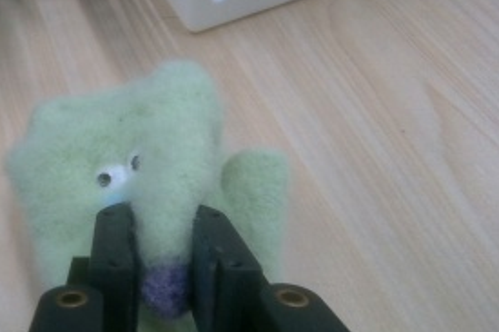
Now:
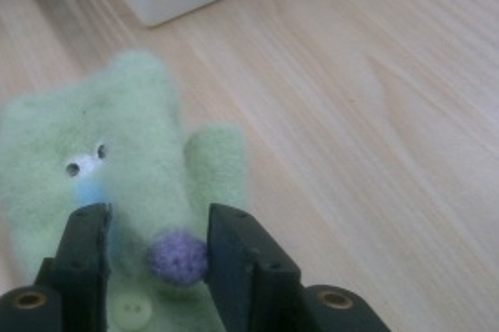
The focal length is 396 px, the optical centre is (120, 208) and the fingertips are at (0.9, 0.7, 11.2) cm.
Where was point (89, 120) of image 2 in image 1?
[125, 129]
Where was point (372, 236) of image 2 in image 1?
[414, 281]
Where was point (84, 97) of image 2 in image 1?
[122, 104]
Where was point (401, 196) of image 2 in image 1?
[450, 241]
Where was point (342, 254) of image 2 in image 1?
[379, 298]
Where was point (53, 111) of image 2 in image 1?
[89, 117]
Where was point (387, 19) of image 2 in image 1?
[450, 43]
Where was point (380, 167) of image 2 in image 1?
[428, 207]
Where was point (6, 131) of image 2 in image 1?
[38, 134]
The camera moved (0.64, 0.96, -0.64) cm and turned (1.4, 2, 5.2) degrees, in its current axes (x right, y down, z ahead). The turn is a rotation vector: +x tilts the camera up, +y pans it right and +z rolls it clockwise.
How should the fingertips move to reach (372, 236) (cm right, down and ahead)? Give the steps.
In image 1: (414, 281)
Lens distortion: small
With the camera's turn undone = (414, 281) rotated by (-1.4, -2, -5.2) degrees = (400, 263)
Shift in x = 400 − 372 = 28 px
Pixels from centre = 400 − 120 = 280 px
Depth = (focal length × move right − pixels from centre × move ahead) / shift = (396 × 0.64 − 280 × (-0.64)) / 28 = (253.44 − (-179.2)) / 28 = 432.64 / 28 = 15.5 cm
Right of the camera = (x − centre x) × depth / focal length = (372 − 120) × 15.5 / 396 = 9.9 cm
Down from the camera = (y − centre y) × depth / focal length = (236 − 208) × 15.5 / 396 = 1.1 cm
From the fingertips = (right, down, depth) − fingertips = (9.9, 1.1, 15.5) − (0.9, 0.7, 11.2) = (9.0, 0.4, 4.3) cm
Is that point where the fingertips would close? no
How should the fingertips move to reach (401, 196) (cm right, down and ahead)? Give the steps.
In image 1: (450, 241)
Lens distortion: small
With the camera's turn undone = (450, 241) rotated by (-1.4, -2, -5.2) degrees = (430, 221)
Shift in x = 430 − 401 = 29 px
Pixels from centre = 430 − 120 = 310 px
Depth = (focal length × move right − pixels from centre × move ahead) / shift = (396 × 0.64 − 310 × (-0.64)) / 29 = (253.44 − (-198.4)) / 29 = 451.84 / 29 = 15.6 cm
Right of the camera = (x − centre x) × depth / focal length = (401 − 120) × 15.6 / 396 = 11.1 cm
Down from the camera = (y − centre y) × depth / focal length = (196 − 208) × 15.6 / 396 = -0.5 cm
From the fingertips = (right, down, depth) − fingertips = (11.1, -0.5, 15.6) − (0.9, 0.7, 11.2) = (10.2, -1.2, 4.4) cm
Is that point where the fingertips would close? no
